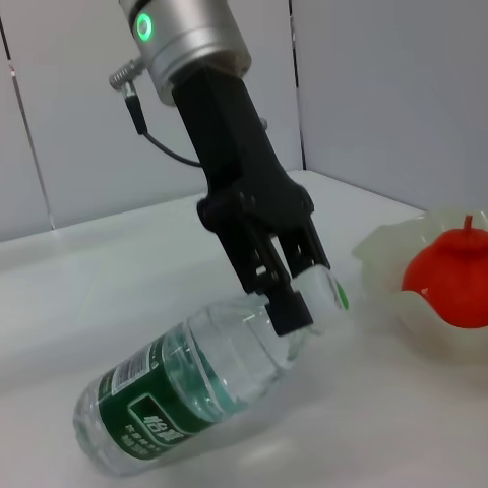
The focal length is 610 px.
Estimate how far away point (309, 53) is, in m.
0.904
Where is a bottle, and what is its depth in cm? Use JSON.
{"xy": [198, 375], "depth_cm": 33.3}
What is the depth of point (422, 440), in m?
0.377
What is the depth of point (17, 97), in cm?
83.6
